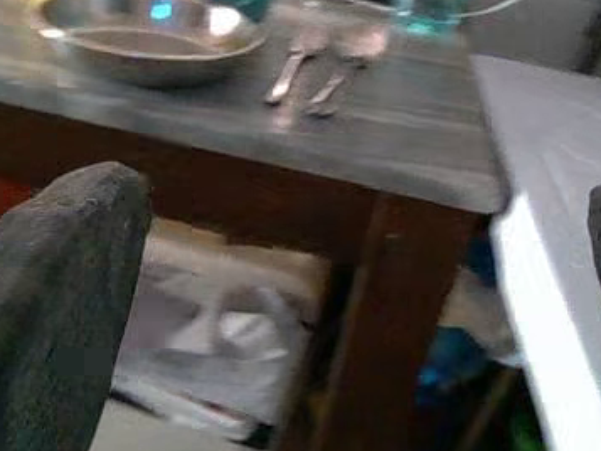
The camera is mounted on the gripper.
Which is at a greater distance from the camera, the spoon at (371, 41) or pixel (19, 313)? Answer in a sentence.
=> That would be the spoon at (371, 41).
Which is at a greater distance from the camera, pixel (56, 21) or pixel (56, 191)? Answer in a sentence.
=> That would be pixel (56, 21).
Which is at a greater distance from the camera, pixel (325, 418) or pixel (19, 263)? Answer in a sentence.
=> That would be pixel (325, 418).
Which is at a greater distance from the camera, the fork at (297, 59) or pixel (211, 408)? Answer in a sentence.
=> That would be pixel (211, 408).
